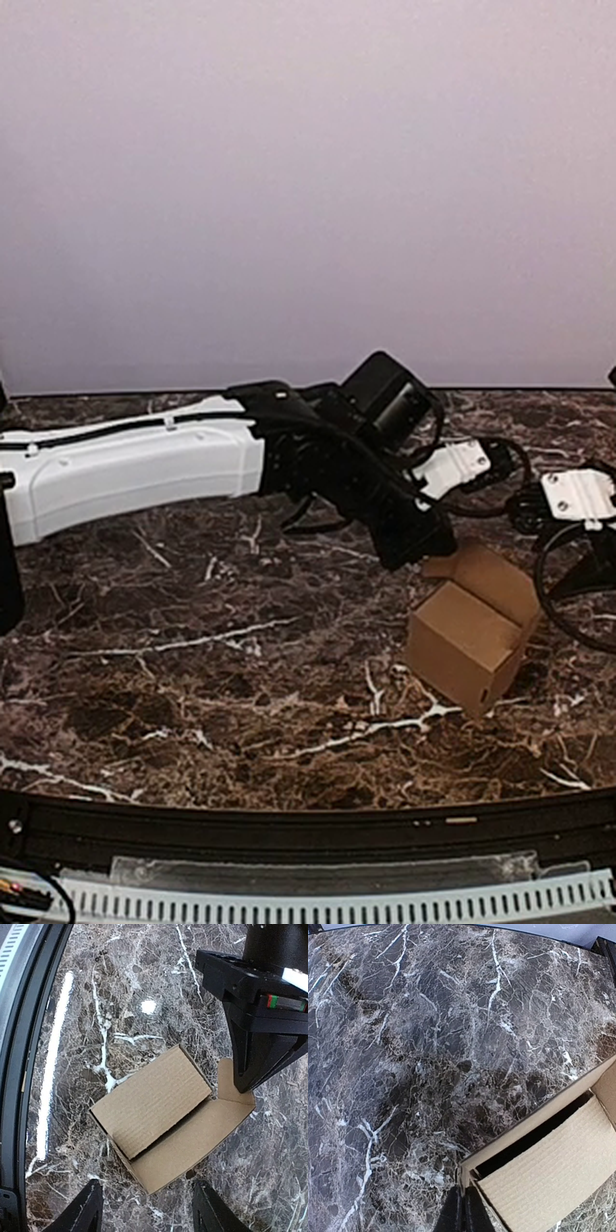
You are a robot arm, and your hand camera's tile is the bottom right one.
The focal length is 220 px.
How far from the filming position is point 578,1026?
28.2 cm

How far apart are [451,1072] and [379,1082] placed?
90 millimetres

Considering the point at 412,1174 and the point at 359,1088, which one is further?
the point at 359,1088

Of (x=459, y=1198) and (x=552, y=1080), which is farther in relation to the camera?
(x=552, y=1080)

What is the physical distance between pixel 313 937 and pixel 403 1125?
51.1 cm

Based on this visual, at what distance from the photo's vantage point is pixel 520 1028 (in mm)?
280

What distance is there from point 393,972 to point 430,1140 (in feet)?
0.860

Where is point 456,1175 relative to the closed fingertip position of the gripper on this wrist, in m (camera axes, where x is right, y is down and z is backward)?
(-0.008, 0.052, -0.133)

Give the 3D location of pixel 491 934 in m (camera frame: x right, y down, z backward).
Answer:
(0.054, -0.265, -0.344)

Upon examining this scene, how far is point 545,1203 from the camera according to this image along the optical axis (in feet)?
0.405

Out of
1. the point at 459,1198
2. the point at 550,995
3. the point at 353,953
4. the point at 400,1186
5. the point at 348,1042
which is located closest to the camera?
the point at 459,1198

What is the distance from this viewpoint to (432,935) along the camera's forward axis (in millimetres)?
344

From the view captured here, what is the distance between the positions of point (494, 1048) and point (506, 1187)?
7.06 inches

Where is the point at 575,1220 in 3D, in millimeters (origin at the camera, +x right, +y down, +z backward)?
(137, 172, -203)

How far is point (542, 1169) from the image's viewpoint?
5.08 inches

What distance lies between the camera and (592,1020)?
0.286 meters

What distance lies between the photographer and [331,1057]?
270 mm

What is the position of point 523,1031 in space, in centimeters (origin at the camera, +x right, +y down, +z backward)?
(8.1, -6.1, -27.8)

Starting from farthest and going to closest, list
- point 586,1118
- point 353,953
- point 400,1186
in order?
point 353,953 > point 400,1186 > point 586,1118

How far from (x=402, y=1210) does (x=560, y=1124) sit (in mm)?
192

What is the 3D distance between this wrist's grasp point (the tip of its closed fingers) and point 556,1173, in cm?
7.2

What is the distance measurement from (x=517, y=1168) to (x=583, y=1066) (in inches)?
7.82

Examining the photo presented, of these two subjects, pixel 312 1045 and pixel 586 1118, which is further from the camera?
pixel 312 1045

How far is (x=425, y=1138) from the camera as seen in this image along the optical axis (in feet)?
0.782

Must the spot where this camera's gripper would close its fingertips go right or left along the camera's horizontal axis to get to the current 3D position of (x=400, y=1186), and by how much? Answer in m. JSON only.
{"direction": "left", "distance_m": 0.071}

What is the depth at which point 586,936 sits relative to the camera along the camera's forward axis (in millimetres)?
368

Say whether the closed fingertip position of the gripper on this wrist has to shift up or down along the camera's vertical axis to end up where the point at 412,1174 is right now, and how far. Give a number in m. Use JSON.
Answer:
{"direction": "down", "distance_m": 0.053}
